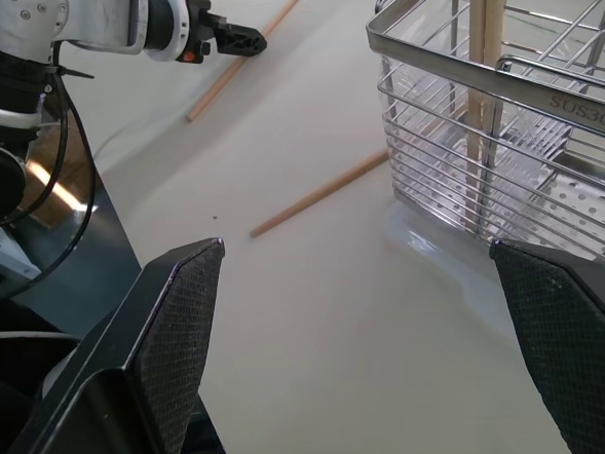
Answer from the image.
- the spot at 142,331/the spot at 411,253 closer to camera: the spot at 142,331
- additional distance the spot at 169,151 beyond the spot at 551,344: 32.0 cm
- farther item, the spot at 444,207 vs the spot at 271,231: the spot at 271,231
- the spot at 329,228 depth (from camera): 30.1 cm
